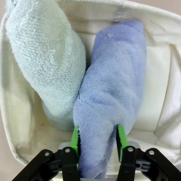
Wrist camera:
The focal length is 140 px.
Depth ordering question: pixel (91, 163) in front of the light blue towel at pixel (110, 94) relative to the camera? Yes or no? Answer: yes
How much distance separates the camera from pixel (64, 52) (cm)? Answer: 11.5
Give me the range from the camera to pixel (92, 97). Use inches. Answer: 5.8
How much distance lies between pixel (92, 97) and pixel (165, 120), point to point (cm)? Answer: 19.4
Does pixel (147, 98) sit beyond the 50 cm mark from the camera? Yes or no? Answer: no
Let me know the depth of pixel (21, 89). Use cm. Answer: 17.2
